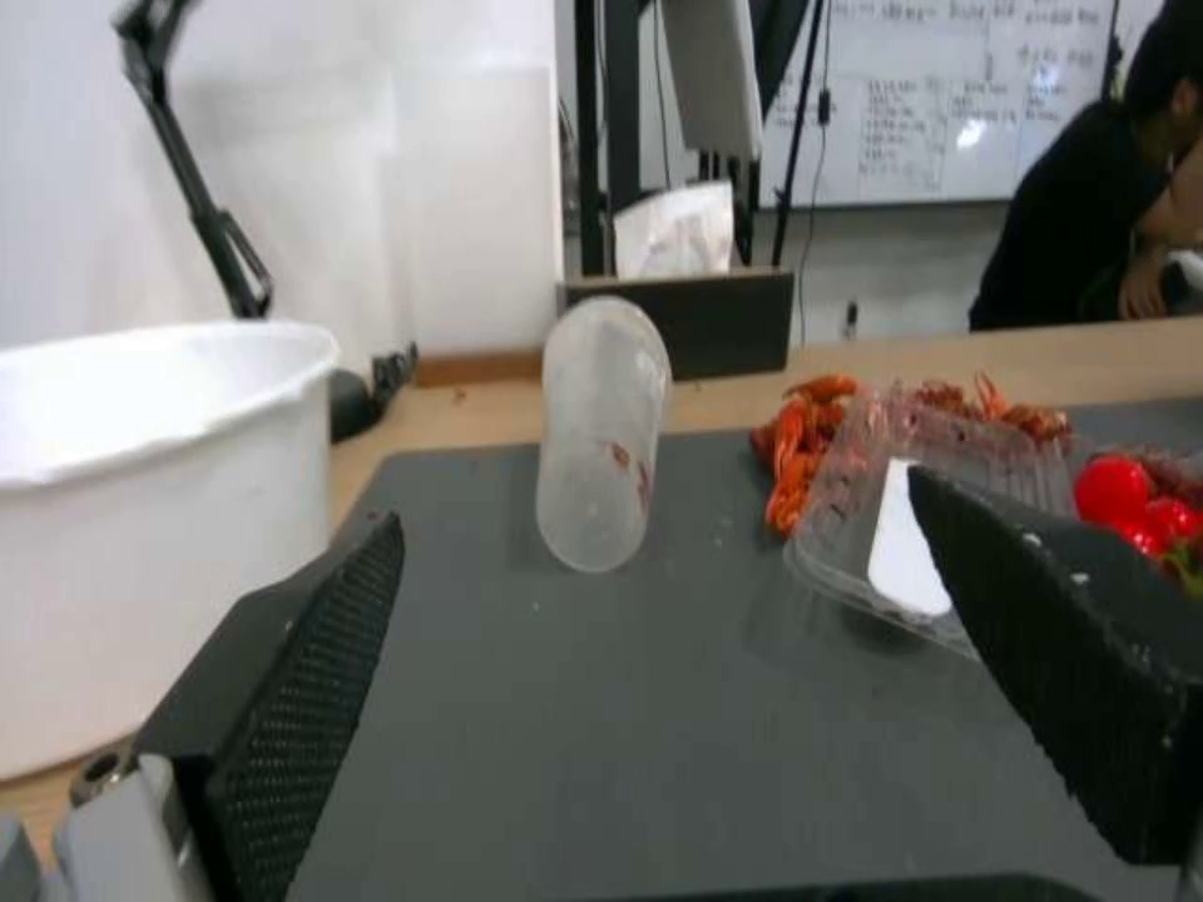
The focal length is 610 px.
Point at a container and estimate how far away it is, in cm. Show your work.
Location: (608, 377)
Edges: (543, 431), (657, 437)
Apparent size = sqrt((657 - 543)^2 + (437 - 431)^2) = 114 px
Actual size: about 6.1 cm
Distance = focal length * actual size / apparent size = 610 * 6.1 / 114 = 32.6 cm
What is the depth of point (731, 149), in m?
1.26
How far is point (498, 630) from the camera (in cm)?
29.0
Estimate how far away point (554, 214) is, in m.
0.63
